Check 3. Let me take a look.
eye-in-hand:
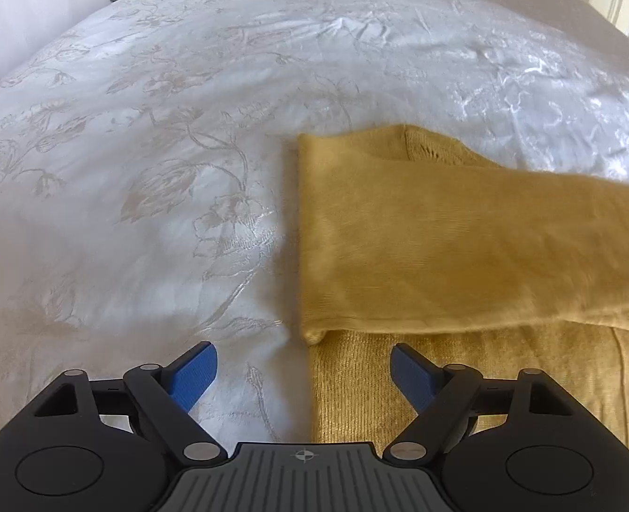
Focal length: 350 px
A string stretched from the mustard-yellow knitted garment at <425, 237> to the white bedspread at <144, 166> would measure 0.198m.
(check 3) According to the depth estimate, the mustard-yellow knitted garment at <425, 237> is 0.195m from the camera.
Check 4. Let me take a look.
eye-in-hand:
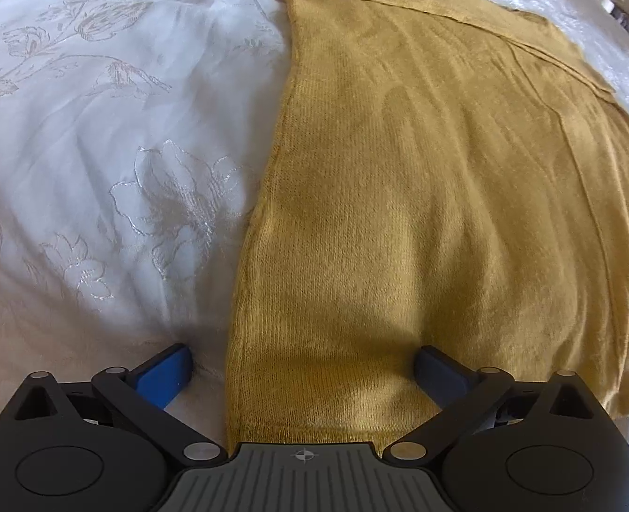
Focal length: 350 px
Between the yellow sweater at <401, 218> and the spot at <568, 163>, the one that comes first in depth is the yellow sweater at <401, 218>.
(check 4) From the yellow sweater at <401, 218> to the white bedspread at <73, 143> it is 0.159m.
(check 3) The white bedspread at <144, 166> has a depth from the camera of 0.228m.
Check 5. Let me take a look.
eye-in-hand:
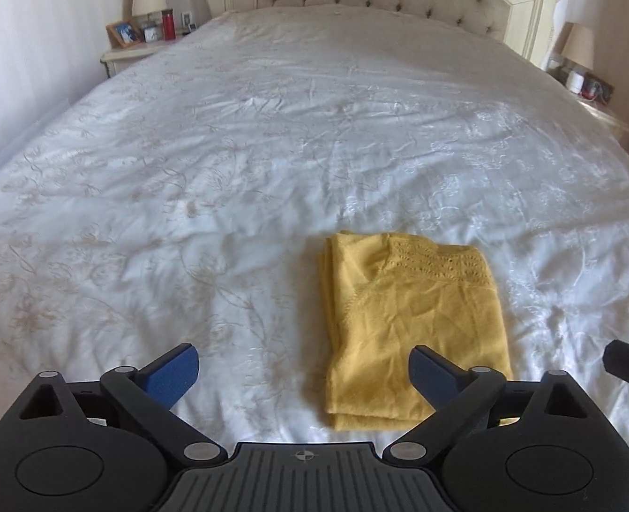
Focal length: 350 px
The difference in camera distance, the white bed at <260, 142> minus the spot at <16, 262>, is 0.237m.
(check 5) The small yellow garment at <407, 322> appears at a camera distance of 0.336m.
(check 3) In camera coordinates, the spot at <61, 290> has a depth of 0.170m.
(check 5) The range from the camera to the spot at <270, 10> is 1.332m.
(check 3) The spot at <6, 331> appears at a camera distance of 0.147m.
